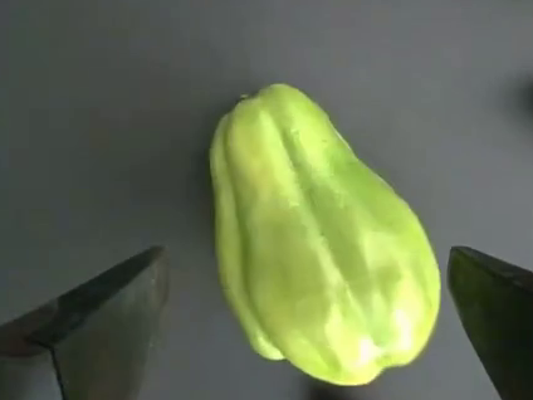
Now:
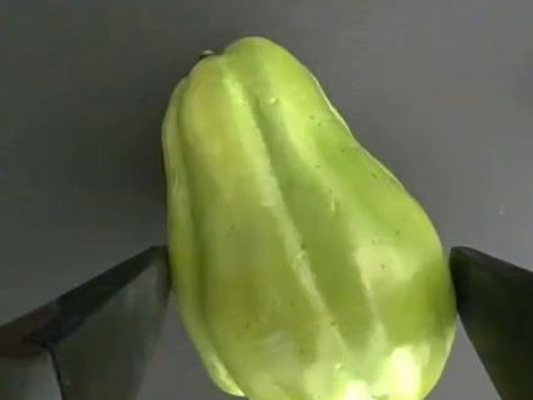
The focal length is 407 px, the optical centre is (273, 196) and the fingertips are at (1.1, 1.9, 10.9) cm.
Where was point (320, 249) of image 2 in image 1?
[334, 235]
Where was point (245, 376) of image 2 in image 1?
[281, 335]
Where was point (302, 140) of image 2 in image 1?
[318, 157]
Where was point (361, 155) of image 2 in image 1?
[360, 166]
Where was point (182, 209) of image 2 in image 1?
[229, 209]
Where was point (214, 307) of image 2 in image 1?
[255, 281]
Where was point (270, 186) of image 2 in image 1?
[296, 191]
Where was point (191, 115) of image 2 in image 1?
[235, 141]
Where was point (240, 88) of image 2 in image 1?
[271, 121]
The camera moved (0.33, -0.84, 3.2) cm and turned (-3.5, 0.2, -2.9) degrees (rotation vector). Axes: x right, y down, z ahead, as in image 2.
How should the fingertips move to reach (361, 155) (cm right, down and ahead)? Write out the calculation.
Same point in image 1: (360, 166)
Lens distortion: too large to triangulate
Depth by eye ≈ 9.9 cm
Right of the camera = (x - centre x) * depth / focal length = (361 - 273) * 9.9 / 407 = 2.1 cm
Down from the camera = (y - centre y) * depth / focal length = (155 - 196) * 9.9 / 407 = -1.0 cm
Offset = (right, down, depth) - fingertips = (2.1, -1.0, 9.9) - (1.1, 1.9, 10.9) = (1.0, -2.9, -1.0) cm
Between the fingers? no
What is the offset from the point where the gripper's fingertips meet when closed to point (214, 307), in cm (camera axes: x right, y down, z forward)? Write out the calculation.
Same point in image 1: (255, 281)
Lens distortion: small
Corrected for the turn = (255, 281) rotated by (3.5, -0.2, 2.9) degrees = (250, 254)
Disparity in y = 254 - 307 = -53 px
Pixels from centre = 254 - 196 = 58 px
Depth = (focal length * move down - pixels from centre * move ahead) / disparity = (407 * (-0.84) - 58 * 3.2) / (-53) = (-341.88 - 185.6) / (-53) = -527.48 / (-53) = 10.0 cm
Right of the camera = (x - centre x) * depth / focal length = (214 - 273) * 10.0 / 407 = -1.4 cm
Down from the camera = (y - centre y) * depth / focal length = (307 - 196) * 10.0 / 407 = 2.7 cm
Offset = (right, down, depth) - fingertips = (-1.4, 2.7, 10.0) - (1.1, 1.9, 10.9) = (-2.5, 0.8, -0.9) cm
Between the fingers? maybe
